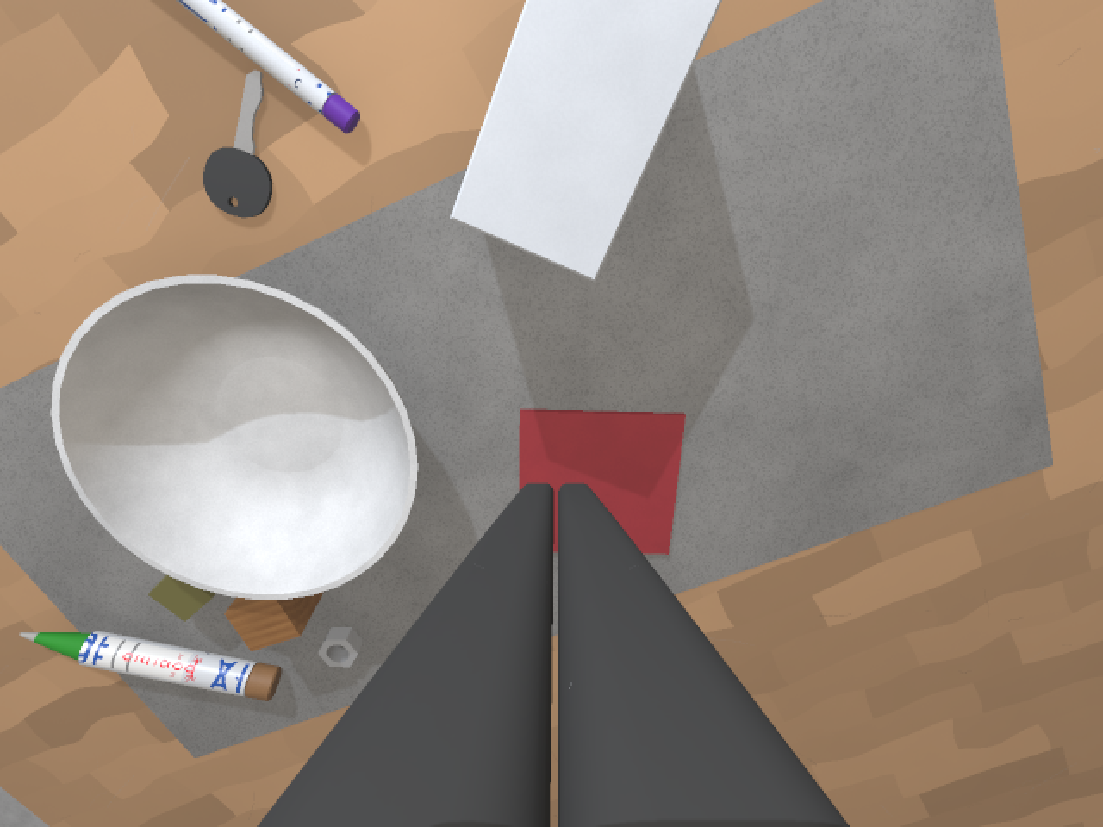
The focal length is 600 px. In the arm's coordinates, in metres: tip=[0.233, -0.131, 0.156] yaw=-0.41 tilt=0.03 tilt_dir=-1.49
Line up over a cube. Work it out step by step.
Cube: pixel (180, 596)
Where the gripper would land: (550, 301)
Offset right in the picture ≈ -0.185 m
Offset up in the picture ≈ -0.143 m
Picture right, in the arm's axes = (cos(yaw), sin(yaw)) = (cos(-0.41), sin(-0.41)) = (0.917, -0.399)
Picture up, in the arm's axes = (-sin(yaw), cos(yaw)) = (0.399, 0.917)
Move = offset right × picture right + offset up × picture up = -0.185 × (0.917, -0.399) + (-0.143) × (0.399, 0.917) = (-0.227, -0.057) m
New position = tip + move = (0.233, -0.131) + (-0.227, -0.057) = (0.006, -0.188) m
Length of the move = √((-0.227)² + (-0.057)²) = 0.234 m
Lined up to begin with (within 0.02 m)? 0.234 ≥ 0.02, so no
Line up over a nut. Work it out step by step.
Nut: pixel (340, 653)
Where the gripper would land: (550, 301)
Offset right in the picture ≈ -0.119 m
Offset up in the picture ≈ -0.198 m
Picture right, in the arm's axes = (cos(yaw), sin(yaw)) = (cos(-0.41), sin(-0.41)) = (0.917, -0.399)
Picture up, in the arm's axes = (-sin(yaw), cos(yaw)) = (0.399, 0.917)
Move = offset right × picture right + offset up × picture up = -0.119 × (0.917, -0.399) + (-0.198) × (0.399, 0.917) = (-0.188, -0.134) m
New position = tip + move = (0.233, -0.131) + (-0.188, -0.134) = (0.045, -0.265) m
Length of the move = √((-0.188)² + (-0.134)²) = 0.231 m
Lined up to begin with (within 0.02 m)? 0.231 ≥ 0.02, so no
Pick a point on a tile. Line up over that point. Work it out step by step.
Tile: pixel (610, 464)
Where the gripper would land: (550, 301)
Offset right in the picture ≈ 0.029 m
Offset up in the picture ≈ -0.080 m
Picture right, in the arm's axes = (cos(yaw), sin(yaw)) = (cos(-0.41), sin(-0.41)) = (0.917, -0.399)
Picture up, in the arm's axes = (-sin(yaw), cos(yaw)) = (0.399, 0.917)
Move = offset right × picture right + offset up × picture up = 0.029 × (0.917, -0.399) + (-0.080) × (0.399, 0.917) = (-0.005, -0.085) m
New position = tip + move = (0.233, -0.131) + (-0.005, -0.085) = (0.228, -0.216) m
Length of the move = √((-0.005)² + (-0.085)²) = 0.085 m
Lined up to begin with (within 0.02 m)? 0.085 ≥ 0.02, so no
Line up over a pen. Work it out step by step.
Pen: pixel (274, 61)
Where the gripper would land: (550, 301)
Offset right in the picture ≈ -0.103 m
Offset up in the picture ≈ 0.092 m
Picture right, in the arm's axes = (cos(yaw), sin(yaw)) = (cos(-0.41), sin(-0.41)) = (0.917, -0.399)
Picture up, in the arm's axes = (-sin(yaw), cos(yaw)) = (0.399, 0.917)
Move = offset right × picture right + offset up × picture up = -0.103 × (0.917, -0.399) + 0.092 × (0.399, 0.917) = (-0.058, 0.125) m
New position = tip + move = (0.233, -0.131) + (-0.058, 0.125) = (0.175, -0.006) m
Length of the move = √((-0.058)² + 0.125²) = 0.138 m
Lined up to begin with (within 0.02 m)? 0.138 ≥ 0.02, so no
